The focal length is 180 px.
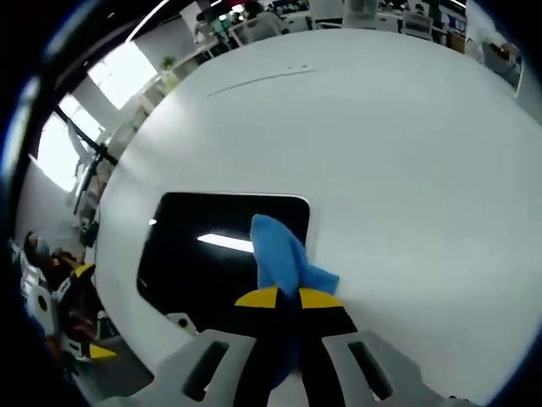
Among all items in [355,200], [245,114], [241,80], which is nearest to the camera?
[355,200]

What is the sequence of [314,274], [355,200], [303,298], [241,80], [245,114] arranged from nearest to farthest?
[303,298], [314,274], [355,200], [245,114], [241,80]

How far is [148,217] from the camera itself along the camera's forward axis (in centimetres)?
23.8

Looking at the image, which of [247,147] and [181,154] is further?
[181,154]

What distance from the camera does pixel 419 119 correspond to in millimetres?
164

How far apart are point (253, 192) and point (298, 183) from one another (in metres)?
0.048

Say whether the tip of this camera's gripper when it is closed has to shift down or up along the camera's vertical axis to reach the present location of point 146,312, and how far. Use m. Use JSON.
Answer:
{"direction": "down", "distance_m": 0.092}

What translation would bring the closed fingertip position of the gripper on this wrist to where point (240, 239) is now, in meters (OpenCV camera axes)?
(-0.049, -0.026, 0.035)

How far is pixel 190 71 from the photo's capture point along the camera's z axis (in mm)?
2543

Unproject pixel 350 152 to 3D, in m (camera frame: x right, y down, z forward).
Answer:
(0.074, -0.059, 0.173)

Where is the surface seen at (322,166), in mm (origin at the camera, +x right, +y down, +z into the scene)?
(43, -42, 176)

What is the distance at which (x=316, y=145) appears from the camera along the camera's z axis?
19.0 cm

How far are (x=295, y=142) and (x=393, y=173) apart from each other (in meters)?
0.116

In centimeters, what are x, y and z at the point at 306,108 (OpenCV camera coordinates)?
(3.8, -14.2, 22.5)

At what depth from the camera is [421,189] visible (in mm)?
133

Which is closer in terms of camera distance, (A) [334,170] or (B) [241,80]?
(A) [334,170]

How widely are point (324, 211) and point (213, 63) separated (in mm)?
936

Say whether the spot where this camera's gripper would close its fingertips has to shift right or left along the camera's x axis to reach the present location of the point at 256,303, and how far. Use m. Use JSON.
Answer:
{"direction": "left", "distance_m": 0.024}

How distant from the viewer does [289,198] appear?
164mm

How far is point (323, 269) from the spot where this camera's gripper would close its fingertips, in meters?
0.026

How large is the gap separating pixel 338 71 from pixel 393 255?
33.1cm

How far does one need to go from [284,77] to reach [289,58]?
13.9 cm

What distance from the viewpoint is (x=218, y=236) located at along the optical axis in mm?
171

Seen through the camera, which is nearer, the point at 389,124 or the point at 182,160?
the point at 389,124

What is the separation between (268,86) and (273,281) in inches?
13.18

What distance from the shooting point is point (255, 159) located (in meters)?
0.209

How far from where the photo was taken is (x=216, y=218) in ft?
0.595
